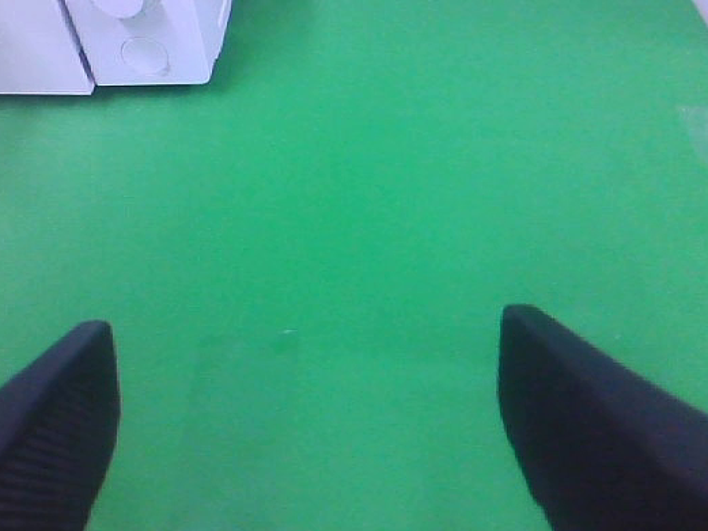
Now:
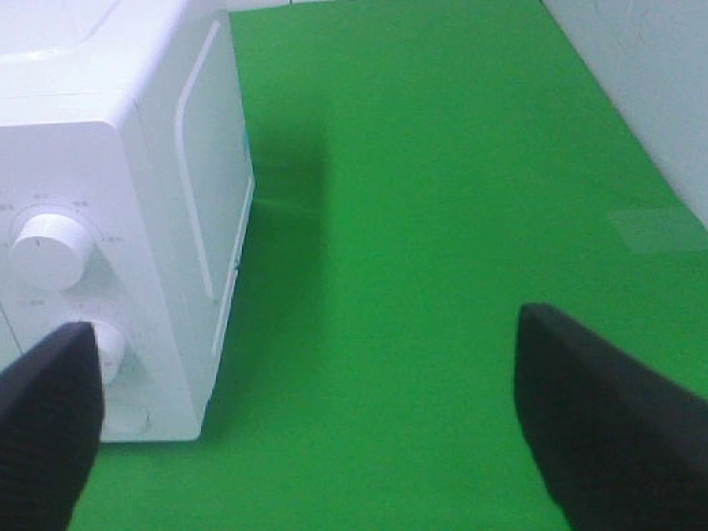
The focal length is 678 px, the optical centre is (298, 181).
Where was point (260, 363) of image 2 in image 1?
[258, 41]
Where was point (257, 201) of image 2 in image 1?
out of view
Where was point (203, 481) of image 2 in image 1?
[213, 114]
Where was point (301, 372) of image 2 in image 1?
[293, 47]
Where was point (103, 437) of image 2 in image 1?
[130, 83]
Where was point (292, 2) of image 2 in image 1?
out of view
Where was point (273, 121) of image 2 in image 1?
out of view
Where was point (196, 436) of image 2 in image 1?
[207, 80]
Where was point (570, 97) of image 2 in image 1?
out of view
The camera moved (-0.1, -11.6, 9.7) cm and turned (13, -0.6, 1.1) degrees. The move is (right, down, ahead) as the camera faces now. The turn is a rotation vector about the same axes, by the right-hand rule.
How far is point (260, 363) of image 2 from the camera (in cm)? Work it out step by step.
In image 1: (258, 41)
Lens distortion: small
Corrected for the turn = (258, 41) rotated by (-13, 0.6, -1.1) degrees = (265, 198)
Disparity in y = 198 − 363 = -165 px
Pixels from centre = 198 − 181 = 17 px
Depth = (focal length × move down − pixels from centre × move ahead) ÷ disparity = (678 × (-11.6) − 17 × 9.7) ÷ (-165) = (-7864.8 − 164.9) ÷ (-165) = -8029.7 ÷ (-165) = 48.7 cm
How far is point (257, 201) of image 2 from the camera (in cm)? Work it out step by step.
In image 1: out of view, so can't triangulate
Depth ≈ 64.1 cm
